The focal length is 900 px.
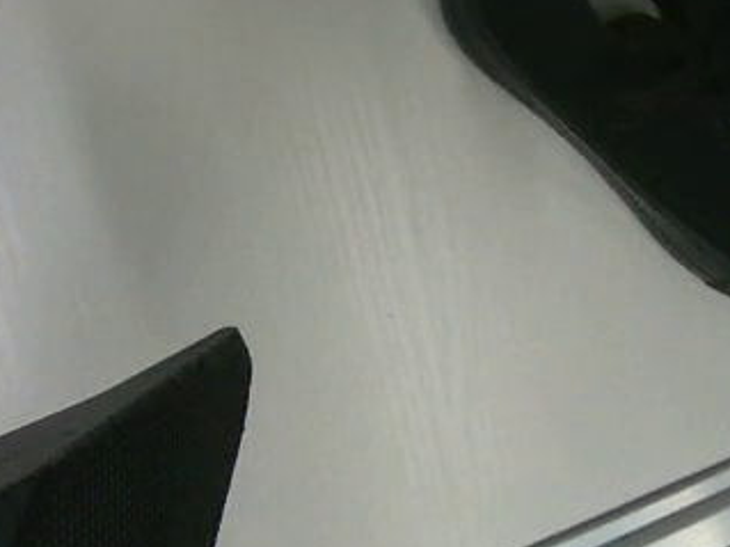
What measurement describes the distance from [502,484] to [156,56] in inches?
8.04

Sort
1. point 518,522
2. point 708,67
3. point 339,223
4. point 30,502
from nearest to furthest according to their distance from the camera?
point 30,502 → point 708,67 → point 339,223 → point 518,522

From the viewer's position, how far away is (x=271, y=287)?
314mm

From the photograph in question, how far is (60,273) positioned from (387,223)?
106 millimetres

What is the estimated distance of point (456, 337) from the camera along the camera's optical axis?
338 mm

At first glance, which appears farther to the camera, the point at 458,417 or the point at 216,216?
the point at 458,417

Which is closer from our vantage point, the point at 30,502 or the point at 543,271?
the point at 30,502

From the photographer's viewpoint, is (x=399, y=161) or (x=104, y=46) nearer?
(x=104, y=46)

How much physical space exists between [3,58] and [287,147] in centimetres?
8.7

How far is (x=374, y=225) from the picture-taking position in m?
0.320

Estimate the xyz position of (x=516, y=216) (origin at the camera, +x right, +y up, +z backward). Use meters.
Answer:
(0.058, 0.022, -0.336)

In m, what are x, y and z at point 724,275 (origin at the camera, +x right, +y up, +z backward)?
(0.145, -0.001, -0.344)

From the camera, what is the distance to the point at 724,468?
390 millimetres

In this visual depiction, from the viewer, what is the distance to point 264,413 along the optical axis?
12.67 inches

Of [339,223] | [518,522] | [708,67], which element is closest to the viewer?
[708,67]

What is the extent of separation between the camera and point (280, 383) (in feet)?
1.054

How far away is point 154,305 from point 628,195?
0.573 feet

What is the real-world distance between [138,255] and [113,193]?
0.069 ft

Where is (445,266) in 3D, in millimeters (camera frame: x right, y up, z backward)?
(30, 3, -331)

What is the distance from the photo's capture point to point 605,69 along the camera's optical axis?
0.278m

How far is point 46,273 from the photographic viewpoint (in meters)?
0.293

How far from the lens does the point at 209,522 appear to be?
0.137 metres

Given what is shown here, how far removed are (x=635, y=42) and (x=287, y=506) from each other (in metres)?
0.202
